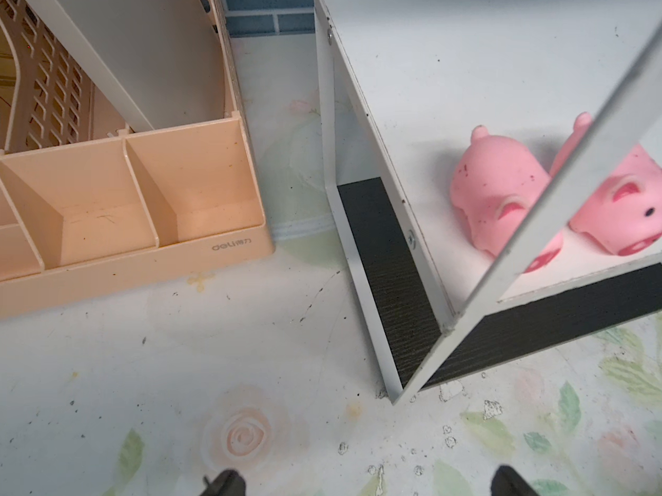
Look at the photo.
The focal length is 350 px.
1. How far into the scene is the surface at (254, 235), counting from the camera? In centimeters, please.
Approximately 29.3 centimeters.
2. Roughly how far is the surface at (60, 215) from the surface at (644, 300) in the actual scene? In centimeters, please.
Best guess: 49.9 centimeters.
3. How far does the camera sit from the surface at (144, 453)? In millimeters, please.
I'd estimate 256 millimeters.
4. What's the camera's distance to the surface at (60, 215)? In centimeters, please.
It's about 30.9 centimeters away.
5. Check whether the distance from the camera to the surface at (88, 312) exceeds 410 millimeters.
no
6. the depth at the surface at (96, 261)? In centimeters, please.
Looks like 27.6 centimeters.
